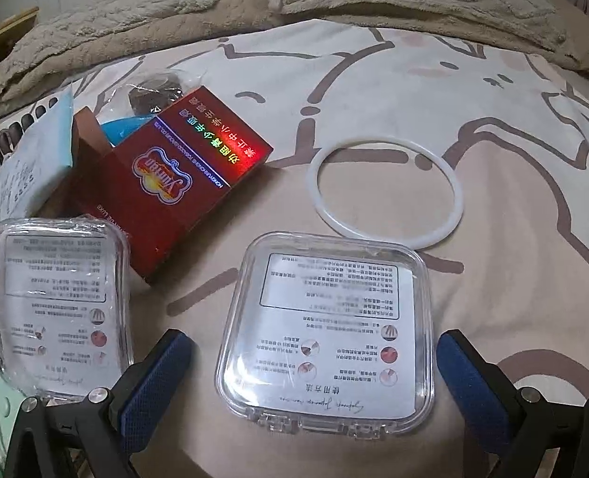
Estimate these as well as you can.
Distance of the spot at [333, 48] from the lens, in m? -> 0.270 m
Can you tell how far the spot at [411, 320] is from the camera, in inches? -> 3.8 in
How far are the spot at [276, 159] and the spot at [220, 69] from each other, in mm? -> 171 mm
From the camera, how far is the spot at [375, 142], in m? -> 0.163 m
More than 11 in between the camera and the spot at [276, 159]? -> no
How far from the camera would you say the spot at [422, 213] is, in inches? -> 5.0 in
